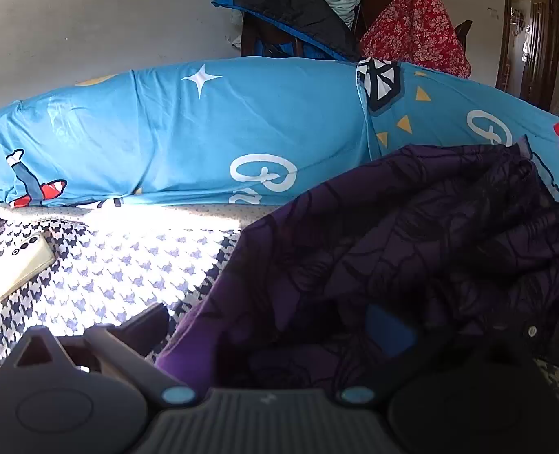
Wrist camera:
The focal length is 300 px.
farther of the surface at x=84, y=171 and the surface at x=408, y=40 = The surface at x=408, y=40.
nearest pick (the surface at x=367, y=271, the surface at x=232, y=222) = The surface at x=367, y=271.
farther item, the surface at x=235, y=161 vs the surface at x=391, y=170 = The surface at x=235, y=161.
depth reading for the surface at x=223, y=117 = 32.3 centimetres.
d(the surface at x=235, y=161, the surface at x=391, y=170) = 18.9 centimetres.
